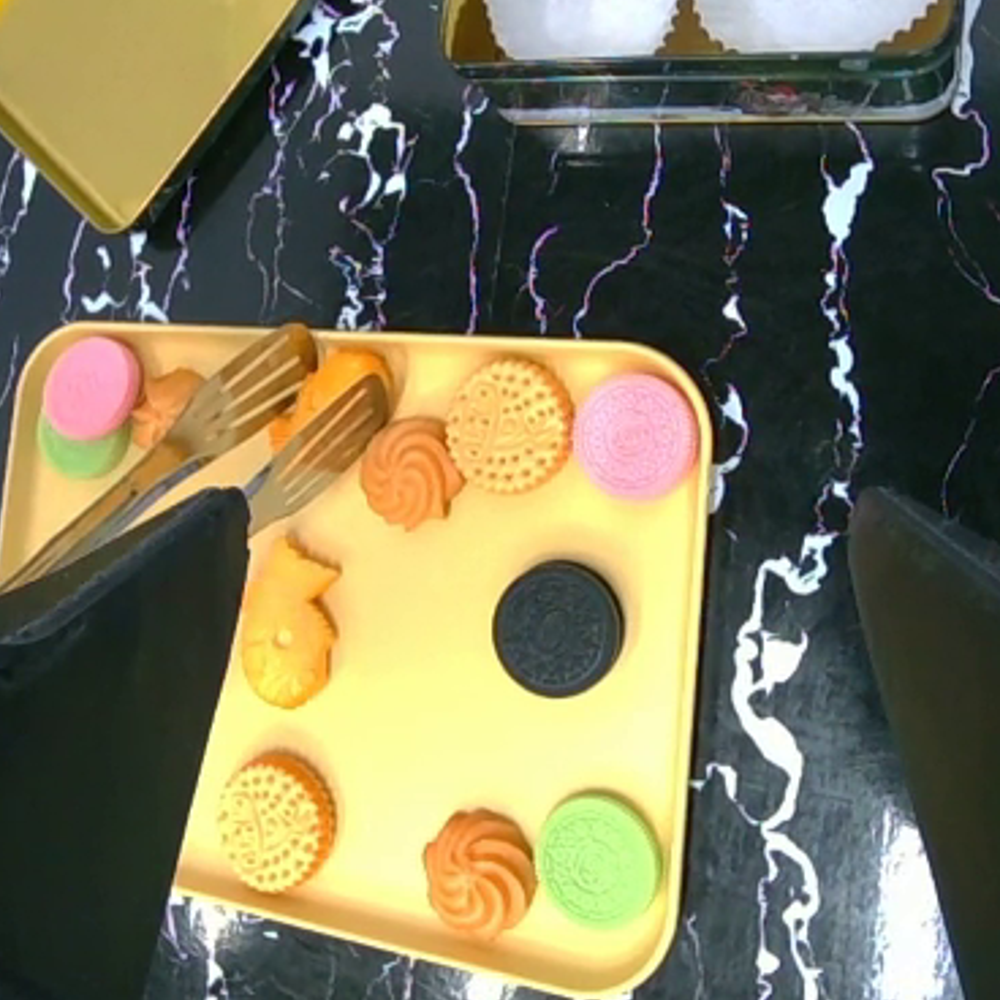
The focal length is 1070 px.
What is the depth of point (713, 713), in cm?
36.1
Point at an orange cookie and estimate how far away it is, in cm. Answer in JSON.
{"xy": [278, 805], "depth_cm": 39.7}
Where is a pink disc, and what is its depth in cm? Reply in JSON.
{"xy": [634, 419], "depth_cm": 37.0}
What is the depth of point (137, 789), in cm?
11.1
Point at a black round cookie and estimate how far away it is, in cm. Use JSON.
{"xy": [561, 620], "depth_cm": 36.7}
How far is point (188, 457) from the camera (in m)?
0.43
